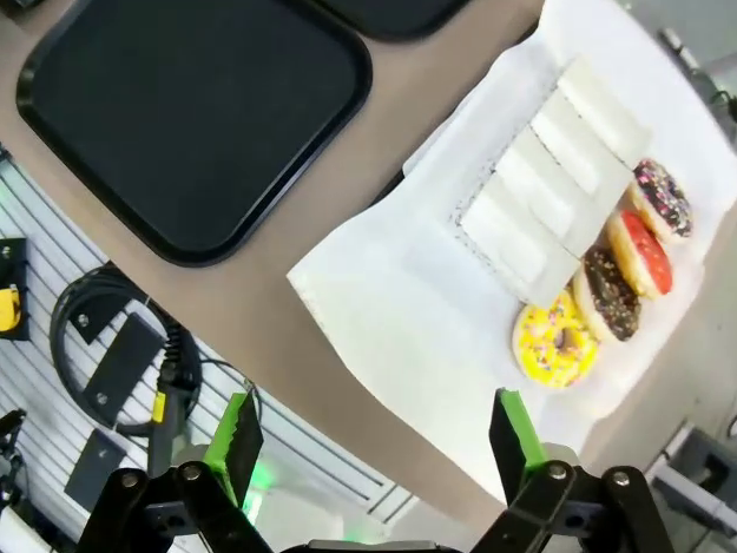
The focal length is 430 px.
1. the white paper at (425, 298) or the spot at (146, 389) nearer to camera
the white paper at (425, 298)
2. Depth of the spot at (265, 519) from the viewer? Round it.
0.54 meters
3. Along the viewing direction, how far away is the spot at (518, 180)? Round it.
0.28 meters
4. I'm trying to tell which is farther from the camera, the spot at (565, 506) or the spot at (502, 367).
the spot at (502, 367)
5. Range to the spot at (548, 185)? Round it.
0.28 meters
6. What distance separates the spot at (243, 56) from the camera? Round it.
0.26 meters
